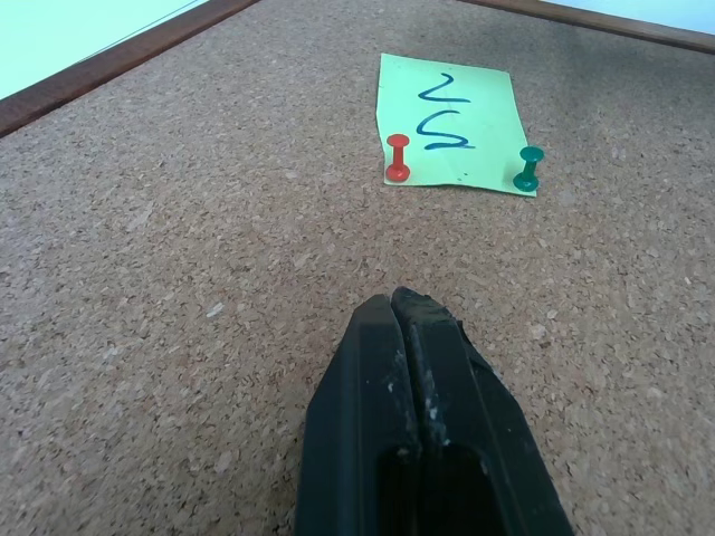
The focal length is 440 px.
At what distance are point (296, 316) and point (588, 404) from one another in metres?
0.068

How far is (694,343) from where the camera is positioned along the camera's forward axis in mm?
104

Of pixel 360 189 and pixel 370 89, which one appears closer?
pixel 360 189

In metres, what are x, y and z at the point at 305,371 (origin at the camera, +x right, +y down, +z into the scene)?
(-0.011, 0.022, 0.097)

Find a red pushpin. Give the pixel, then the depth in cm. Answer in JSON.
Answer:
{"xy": [399, 158], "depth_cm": 13.4}

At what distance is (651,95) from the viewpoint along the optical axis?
0.181 m

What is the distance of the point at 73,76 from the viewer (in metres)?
0.170

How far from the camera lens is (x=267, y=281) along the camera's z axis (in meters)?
0.112

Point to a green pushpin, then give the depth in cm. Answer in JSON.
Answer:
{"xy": [527, 170], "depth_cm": 13.3}

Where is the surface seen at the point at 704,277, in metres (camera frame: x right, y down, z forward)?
(0.095, 0.001, 0.118)

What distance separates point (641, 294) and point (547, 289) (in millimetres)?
25

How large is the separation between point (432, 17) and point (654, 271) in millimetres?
175

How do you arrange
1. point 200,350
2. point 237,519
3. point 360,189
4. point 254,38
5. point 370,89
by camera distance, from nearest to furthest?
1. point 237,519
2. point 200,350
3. point 360,189
4. point 370,89
5. point 254,38

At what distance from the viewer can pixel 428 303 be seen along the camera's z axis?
9.1 centimetres

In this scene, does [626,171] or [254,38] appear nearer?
[626,171]

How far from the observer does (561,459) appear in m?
0.086

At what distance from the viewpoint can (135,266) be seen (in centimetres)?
11.4

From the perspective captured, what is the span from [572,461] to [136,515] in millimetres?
83

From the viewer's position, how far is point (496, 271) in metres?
0.117
